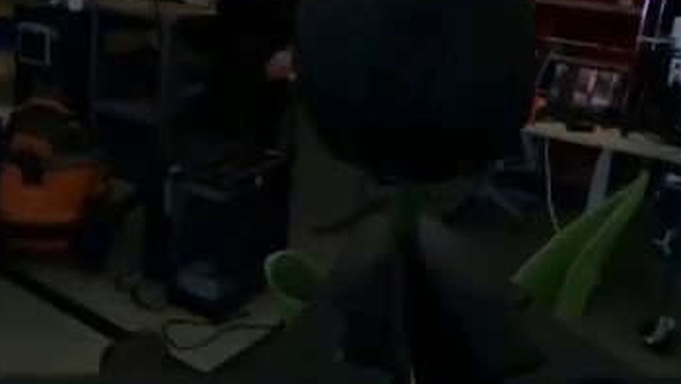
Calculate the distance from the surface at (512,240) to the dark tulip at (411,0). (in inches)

128.6 in.

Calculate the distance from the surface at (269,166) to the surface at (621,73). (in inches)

64.8 in.

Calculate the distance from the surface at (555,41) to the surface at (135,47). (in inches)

97.5 in.

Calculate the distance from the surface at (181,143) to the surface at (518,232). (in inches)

70.6 in.

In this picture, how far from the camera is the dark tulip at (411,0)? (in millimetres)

85 mm.

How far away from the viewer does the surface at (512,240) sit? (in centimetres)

322.3 cm.

